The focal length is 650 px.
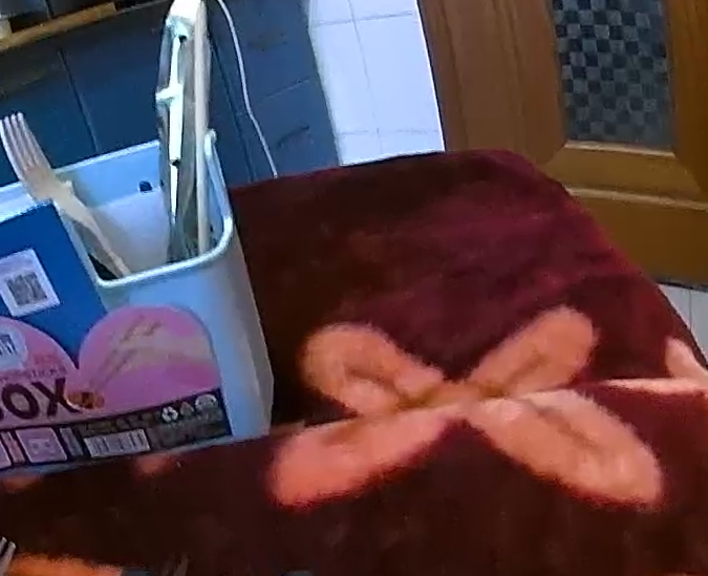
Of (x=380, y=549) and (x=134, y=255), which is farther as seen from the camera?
(x=134, y=255)

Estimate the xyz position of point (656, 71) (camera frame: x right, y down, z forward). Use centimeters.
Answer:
(66.7, -49.1, 124.0)

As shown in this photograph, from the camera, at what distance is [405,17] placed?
56.46 inches

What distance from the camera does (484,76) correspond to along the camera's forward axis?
4.615 ft

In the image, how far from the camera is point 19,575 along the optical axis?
0.627ft

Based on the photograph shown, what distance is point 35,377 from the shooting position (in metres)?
0.222

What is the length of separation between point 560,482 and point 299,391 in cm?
13.6

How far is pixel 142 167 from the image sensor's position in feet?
0.865

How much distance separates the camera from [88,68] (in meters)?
0.933

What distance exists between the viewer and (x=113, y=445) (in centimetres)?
24.4

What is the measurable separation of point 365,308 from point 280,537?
0.483 ft

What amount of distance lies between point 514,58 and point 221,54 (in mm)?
630

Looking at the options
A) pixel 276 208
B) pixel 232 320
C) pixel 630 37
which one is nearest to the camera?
pixel 232 320

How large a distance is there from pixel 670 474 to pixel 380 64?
1453 millimetres

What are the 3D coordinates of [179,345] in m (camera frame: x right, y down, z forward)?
(-0.064, 0.021, 0.231)

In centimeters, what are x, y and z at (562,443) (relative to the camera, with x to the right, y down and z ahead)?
(7.7, 5.2, 21.9)

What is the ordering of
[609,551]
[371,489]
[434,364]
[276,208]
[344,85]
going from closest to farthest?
[609,551] < [371,489] < [434,364] < [276,208] < [344,85]

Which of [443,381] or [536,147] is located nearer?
[443,381]

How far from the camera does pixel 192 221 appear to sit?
263 millimetres

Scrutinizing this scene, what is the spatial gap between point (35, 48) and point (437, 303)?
807 mm

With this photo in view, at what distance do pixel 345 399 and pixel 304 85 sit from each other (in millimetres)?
1343

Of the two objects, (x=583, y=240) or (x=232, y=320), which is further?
(x=583, y=240)

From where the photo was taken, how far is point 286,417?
0.289 metres
